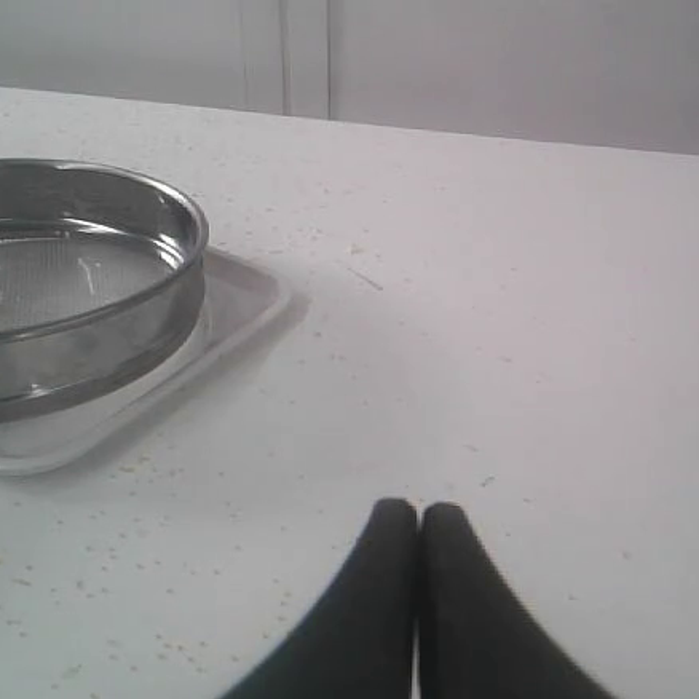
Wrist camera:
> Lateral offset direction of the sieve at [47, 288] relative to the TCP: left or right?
left
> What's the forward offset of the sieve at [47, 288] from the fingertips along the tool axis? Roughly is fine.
roughly 34 cm
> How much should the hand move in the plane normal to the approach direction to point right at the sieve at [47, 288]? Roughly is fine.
21 cm to the left, 5 cm down
